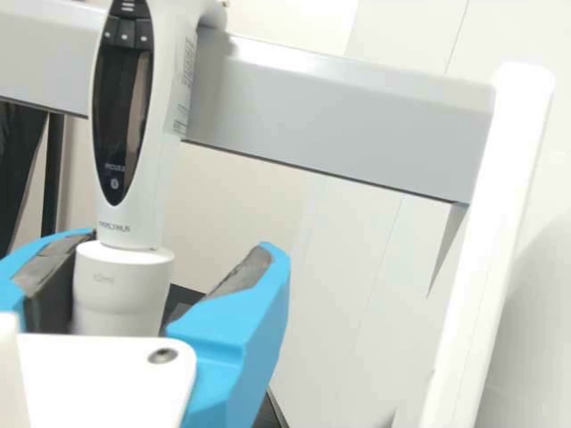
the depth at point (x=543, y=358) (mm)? 204mm.
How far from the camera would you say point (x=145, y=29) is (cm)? It's 13.7cm away.
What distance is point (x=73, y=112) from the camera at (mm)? Around 181mm.
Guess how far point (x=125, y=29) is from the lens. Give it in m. Approximately 0.137m.
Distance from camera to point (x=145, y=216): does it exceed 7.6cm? yep
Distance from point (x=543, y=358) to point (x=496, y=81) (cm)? I get 14.4cm.
